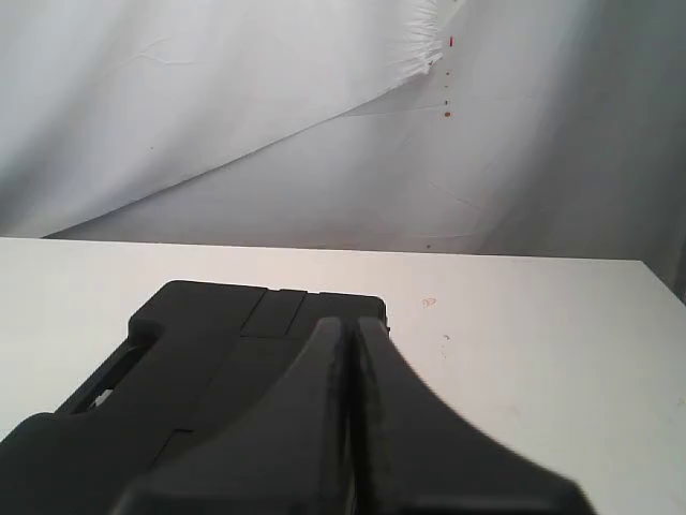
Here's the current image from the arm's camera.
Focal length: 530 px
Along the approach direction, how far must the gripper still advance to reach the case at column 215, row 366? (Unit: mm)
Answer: 234
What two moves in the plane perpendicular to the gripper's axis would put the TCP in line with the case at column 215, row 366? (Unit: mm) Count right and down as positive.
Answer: -92, 154
